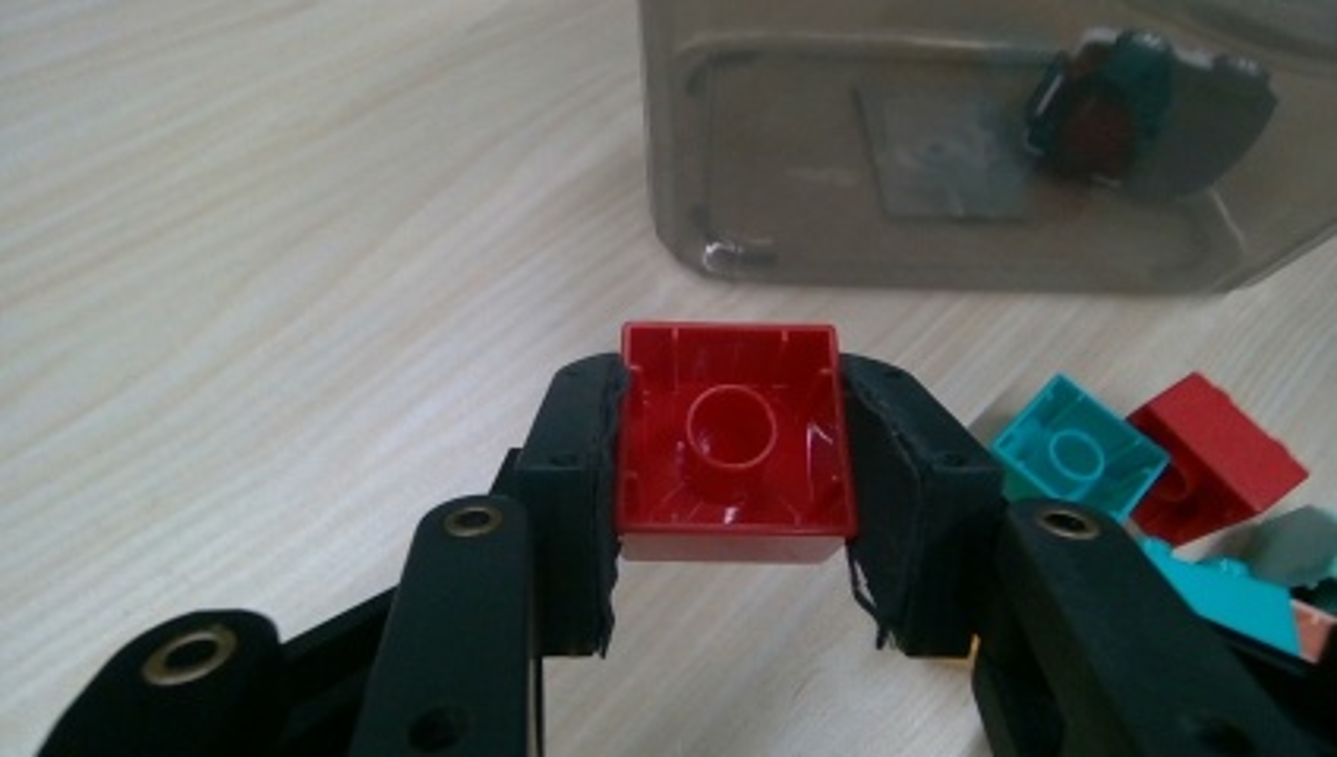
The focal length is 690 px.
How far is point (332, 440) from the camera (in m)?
0.182
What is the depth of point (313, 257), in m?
0.212
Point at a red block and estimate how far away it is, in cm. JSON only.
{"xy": [1231, 471], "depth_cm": 15.5}
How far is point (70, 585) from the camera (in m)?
0.161
